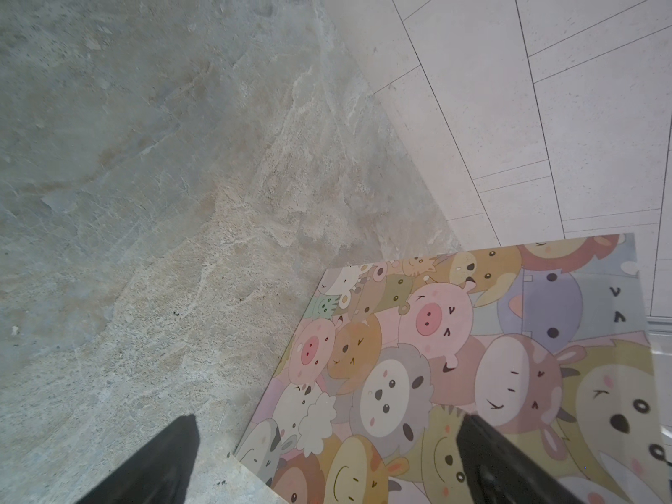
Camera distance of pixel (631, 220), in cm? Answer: Close to 54.4 cm.
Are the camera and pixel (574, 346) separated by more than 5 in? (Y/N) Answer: Y
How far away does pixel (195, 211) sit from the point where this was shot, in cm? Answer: The camera is 25.1 cm from pixel (195, 211).
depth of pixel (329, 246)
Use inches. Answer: About 14.6 in.
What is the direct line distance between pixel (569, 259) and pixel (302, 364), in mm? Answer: roughly 230 mm
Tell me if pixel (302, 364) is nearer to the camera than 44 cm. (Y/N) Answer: Y
